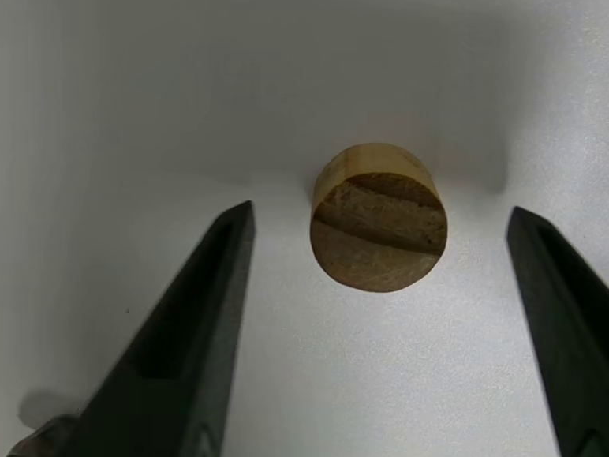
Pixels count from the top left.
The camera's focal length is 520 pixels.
> How far from the cylinder located at x=379, y=236 is the point at x=194, y=232? Measure in millimeters. A rough figure will do.
58
> The cylinder located at x=379, y=236 — depth? Measure in millimeters. A rough figure will do.
120
> camera to the point at x=82, y=449 distance pls
Measure in millimeters. A rough figure will do.
73
> Estimate the distance between the camera and the point at x=411, y=24. Measure in millimeters. A rough figure will do.
124
> Compare the point at x=194, y=232 with the point at x=595, y=399: which one is closer to the camera?
point at x=595, y=399
> From where the camera sits, does the point at x=125, y=151 lie nearer than the point at x=539, y=7?
No.
> Depth to the point at x=605, y=407, please. Measure in millimeters. A rough figure will do.
80
> how far is it the point at x=595, y=399 to the point at x=605, y=407
Measure in millimeters. A rough figure will do.
4
